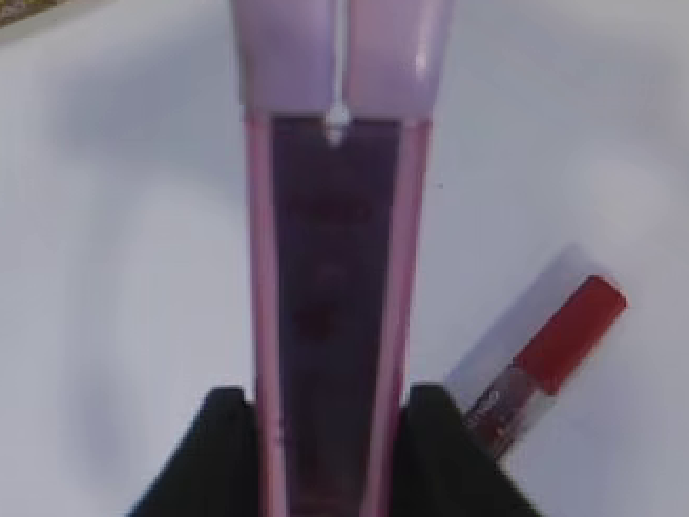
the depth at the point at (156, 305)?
27.4 cm
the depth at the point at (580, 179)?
28.5 cm
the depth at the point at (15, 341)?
27.0 cm
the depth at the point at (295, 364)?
11.0 cm
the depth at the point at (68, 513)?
27.3 cm
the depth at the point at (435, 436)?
10.3 cm
